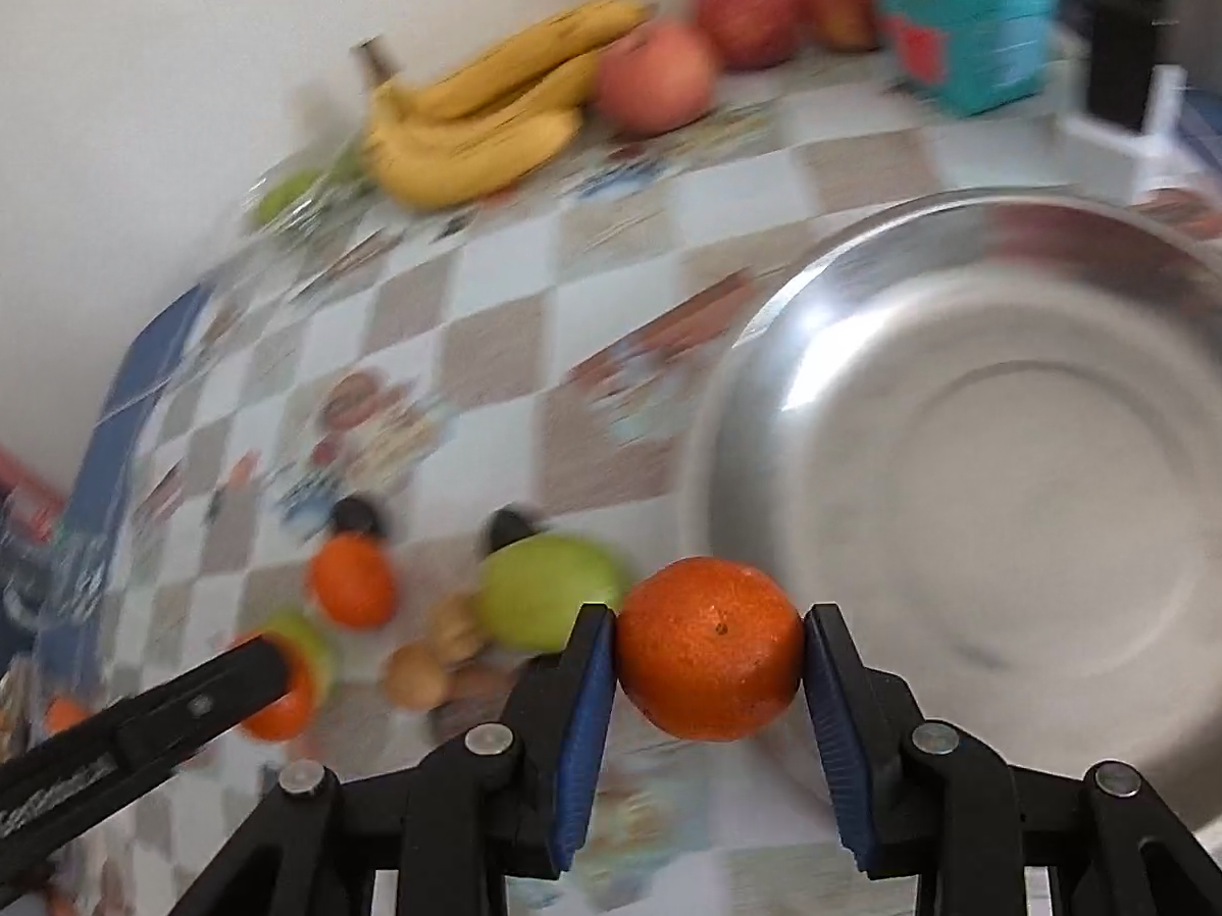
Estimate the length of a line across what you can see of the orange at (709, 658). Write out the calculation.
Actual size ≈ 3.5 cm
Edge pixels: (709, 558), (709, 740)
Size in the image = 740 - 558 = 182 px
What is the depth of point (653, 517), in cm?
22.4
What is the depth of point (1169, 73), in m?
0.221
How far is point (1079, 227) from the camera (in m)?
0.197
